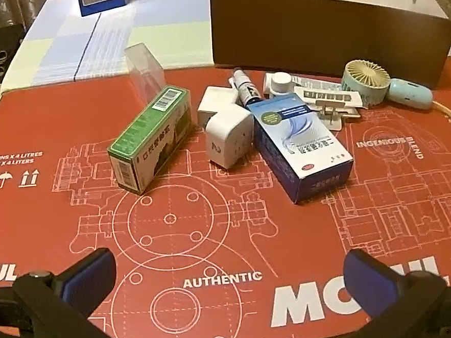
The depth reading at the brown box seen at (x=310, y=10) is 17.9 in.
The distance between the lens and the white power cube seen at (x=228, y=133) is 14.5 in.
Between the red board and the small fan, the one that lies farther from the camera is the small fan.
